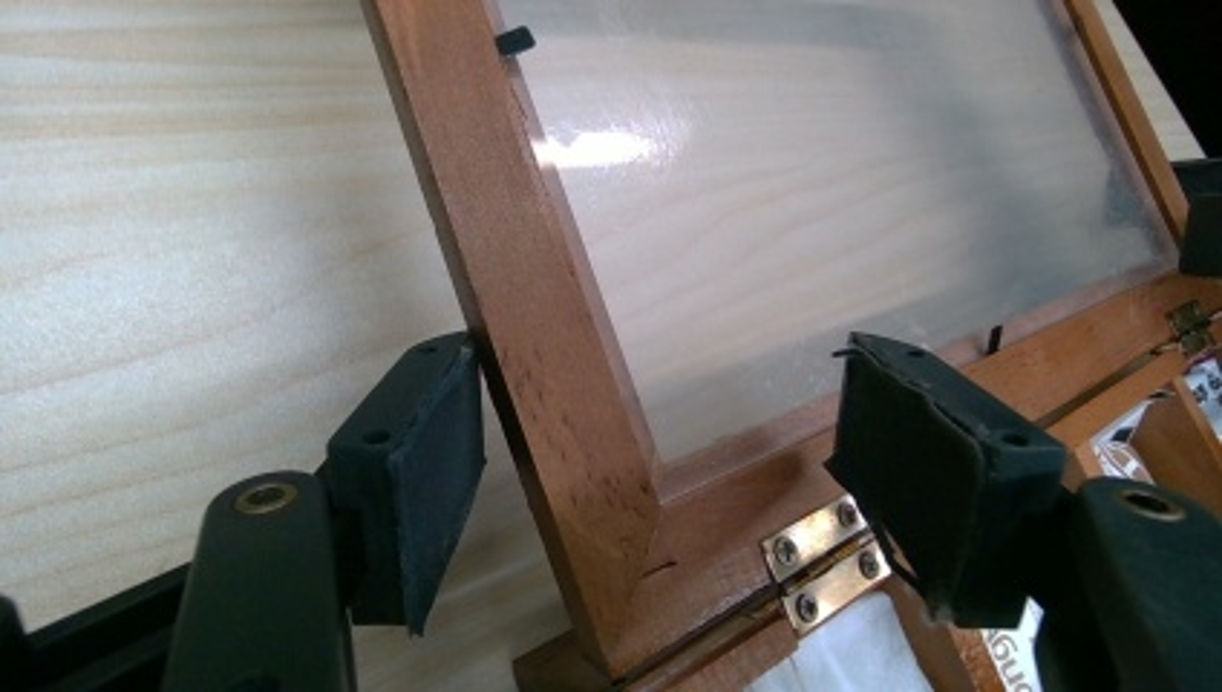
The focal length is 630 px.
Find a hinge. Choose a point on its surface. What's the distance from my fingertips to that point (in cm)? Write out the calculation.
Where the fingertips would meet: pixel (664, 387), depth ≈ 11.4 cm
Hinge: pixel (825, 560), depth ≈ 10.6 cm
Forward = object depth - fingertip depth = 10.6 - 11.4 = -0.8 cm
Right of the fingertips ≈ 2.7 cm
Down from the fingertips ≈ 2.9 cm
Total distance = √(forward² + right² + down²) = √((-0.8)² + 2.7² + 2.9²) = 4.0 cm
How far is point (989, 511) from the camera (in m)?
0.067
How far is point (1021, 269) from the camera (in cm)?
26.1
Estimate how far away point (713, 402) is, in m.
0.168
